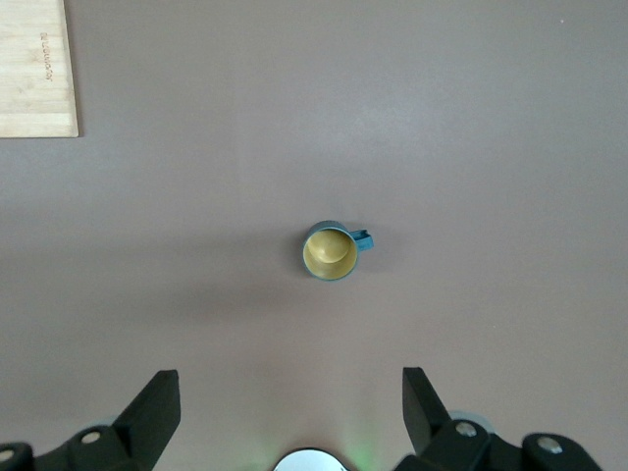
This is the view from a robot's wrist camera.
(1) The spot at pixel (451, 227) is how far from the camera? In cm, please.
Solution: 63.2cm
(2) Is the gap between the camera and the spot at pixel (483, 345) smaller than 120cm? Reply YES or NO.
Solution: YES
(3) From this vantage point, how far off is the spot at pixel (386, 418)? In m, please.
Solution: 0.692m
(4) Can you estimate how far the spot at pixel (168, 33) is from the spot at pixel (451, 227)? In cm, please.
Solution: 55.1cm
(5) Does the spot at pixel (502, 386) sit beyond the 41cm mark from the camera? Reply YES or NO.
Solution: YES
